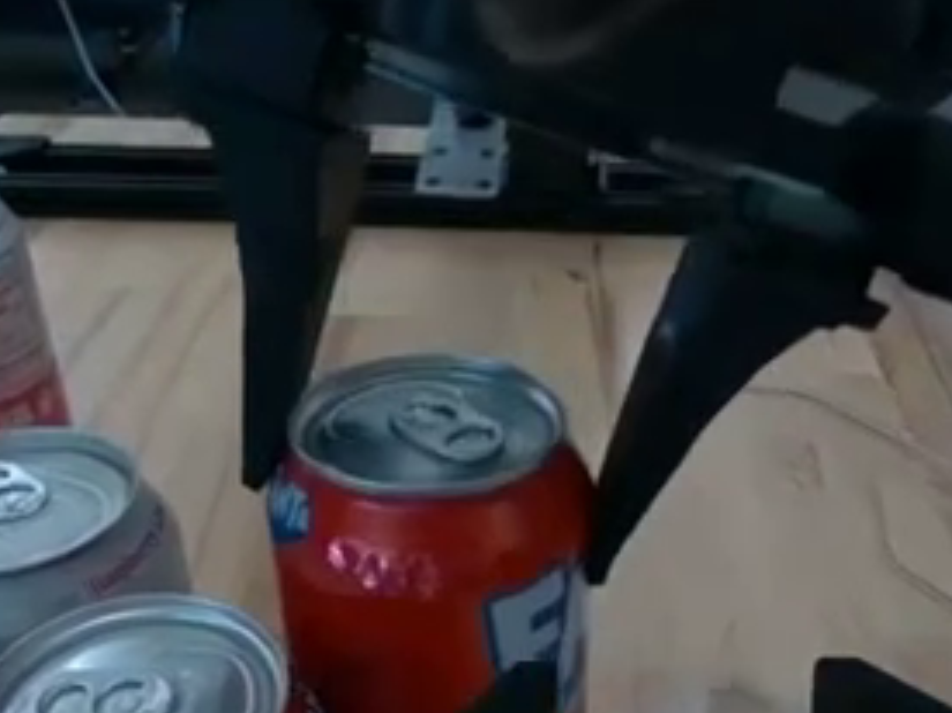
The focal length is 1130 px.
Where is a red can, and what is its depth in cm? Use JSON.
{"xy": [430, 503], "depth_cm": 20.1}
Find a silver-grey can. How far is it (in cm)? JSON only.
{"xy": [22, 527], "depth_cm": 24.5}
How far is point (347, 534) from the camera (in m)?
0.203
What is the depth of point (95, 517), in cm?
25.4
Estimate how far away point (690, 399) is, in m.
0.210
